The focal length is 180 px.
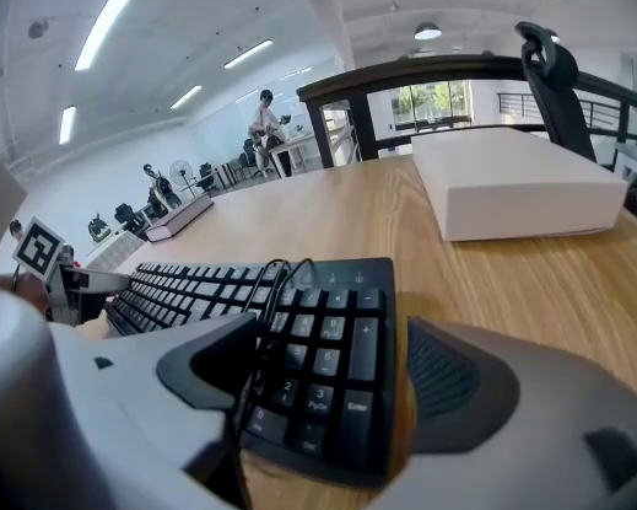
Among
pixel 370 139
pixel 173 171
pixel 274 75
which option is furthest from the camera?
pixel 173 171

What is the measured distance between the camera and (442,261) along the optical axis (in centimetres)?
14.8

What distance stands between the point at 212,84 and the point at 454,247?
21.920 feet

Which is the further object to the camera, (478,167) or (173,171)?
(173,171)

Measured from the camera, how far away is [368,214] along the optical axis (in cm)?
24.7

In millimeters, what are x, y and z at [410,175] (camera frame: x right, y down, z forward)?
(176, -149, 304)

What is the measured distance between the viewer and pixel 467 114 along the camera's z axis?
4650 millimetres

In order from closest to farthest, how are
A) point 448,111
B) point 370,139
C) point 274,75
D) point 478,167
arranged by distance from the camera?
point 478,167, point 370,139, point 274,75, point 448,111

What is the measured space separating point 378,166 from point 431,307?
374mm

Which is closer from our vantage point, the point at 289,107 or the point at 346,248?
the point at 346,248

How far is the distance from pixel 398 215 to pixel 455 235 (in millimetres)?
84

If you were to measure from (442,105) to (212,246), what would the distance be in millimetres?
8597

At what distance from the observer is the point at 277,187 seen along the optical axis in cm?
50.0

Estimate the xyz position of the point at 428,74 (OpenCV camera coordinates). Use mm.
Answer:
(314, -508, 320)

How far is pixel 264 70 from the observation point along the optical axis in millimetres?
3330

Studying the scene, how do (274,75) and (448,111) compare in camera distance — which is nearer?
(274,75)

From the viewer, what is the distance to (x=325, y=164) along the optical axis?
594mm

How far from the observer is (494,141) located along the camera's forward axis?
177mm

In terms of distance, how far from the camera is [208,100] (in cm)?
393.3

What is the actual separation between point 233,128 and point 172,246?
19.366 ft

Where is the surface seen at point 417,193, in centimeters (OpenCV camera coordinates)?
(15.2, -9.1, 24.7)

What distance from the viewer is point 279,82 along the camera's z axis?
3.541m

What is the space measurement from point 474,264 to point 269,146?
280.0cm
